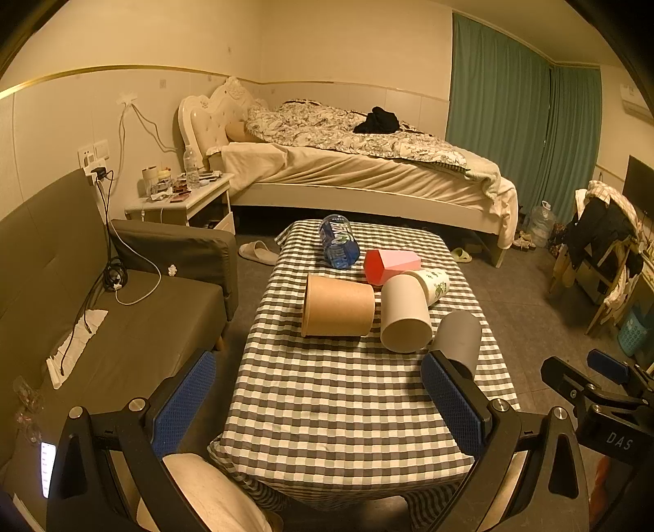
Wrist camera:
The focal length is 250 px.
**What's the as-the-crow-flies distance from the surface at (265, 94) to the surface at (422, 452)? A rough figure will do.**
3.05 m

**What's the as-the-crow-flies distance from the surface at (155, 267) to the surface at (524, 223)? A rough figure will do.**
3.27 m

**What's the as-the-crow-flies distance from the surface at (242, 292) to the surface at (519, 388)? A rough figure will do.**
1.36 m

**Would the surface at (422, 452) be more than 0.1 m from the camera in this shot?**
yep

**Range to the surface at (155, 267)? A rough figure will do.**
0.77 m

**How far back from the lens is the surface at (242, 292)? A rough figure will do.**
1.17 m

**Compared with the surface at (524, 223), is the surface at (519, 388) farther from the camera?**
nope

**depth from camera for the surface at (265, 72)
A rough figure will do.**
2.00 m

